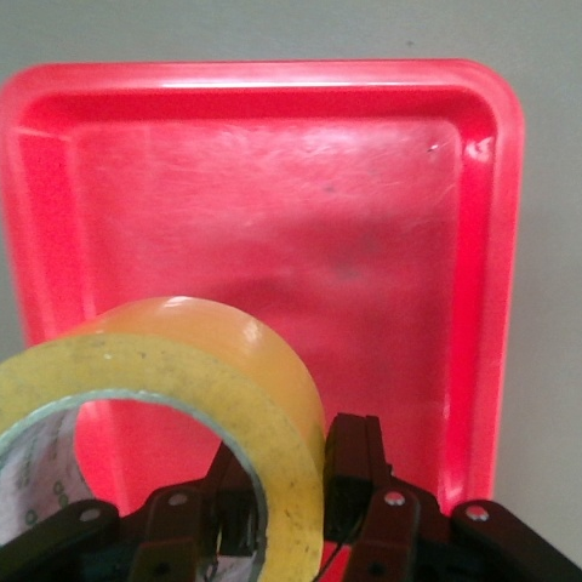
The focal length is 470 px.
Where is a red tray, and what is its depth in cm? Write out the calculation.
Position in the image: (330, 199)
Edge pixels: (10, 244), (509, 289)
Apparent size = √((509 - 10)² + (289 - 244)²) = 501 px
Actual size ≈ 26.5 cm
Depth = focal length × actual size / apparent size = 470 × 26.5 / 501 = 24.9 cm
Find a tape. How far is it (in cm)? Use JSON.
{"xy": [195, 357], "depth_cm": 12.0}
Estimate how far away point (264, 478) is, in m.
0.125
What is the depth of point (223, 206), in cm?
26.6
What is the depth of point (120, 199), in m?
0.264
